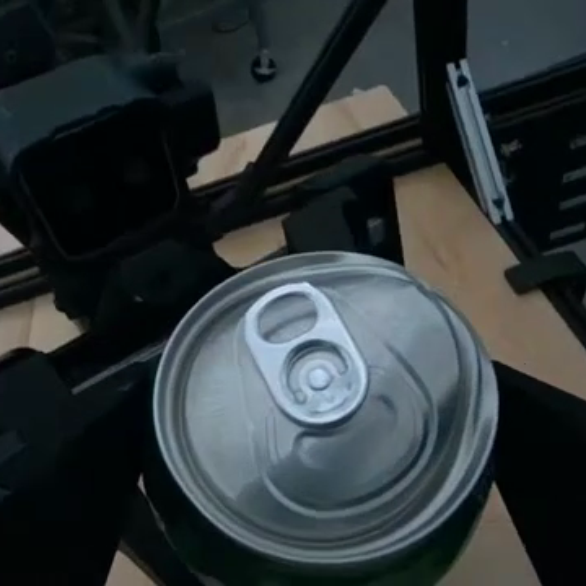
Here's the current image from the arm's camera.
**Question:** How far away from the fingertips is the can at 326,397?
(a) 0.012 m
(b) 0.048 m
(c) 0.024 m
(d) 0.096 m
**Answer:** c

